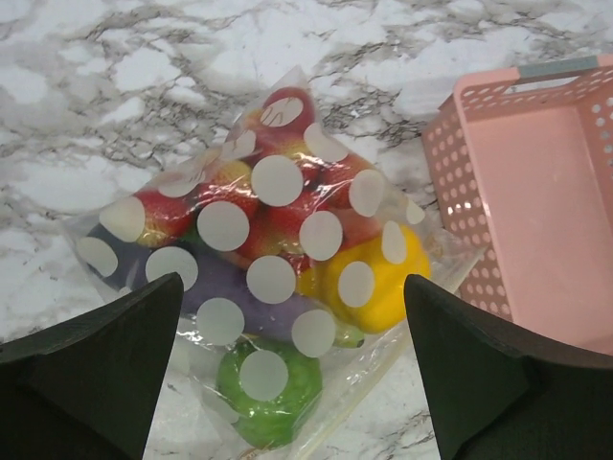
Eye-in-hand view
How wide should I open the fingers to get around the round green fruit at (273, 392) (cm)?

Something like 6.7 cm.

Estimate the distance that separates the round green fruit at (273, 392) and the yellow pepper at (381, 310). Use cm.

I get 8.7 cm.

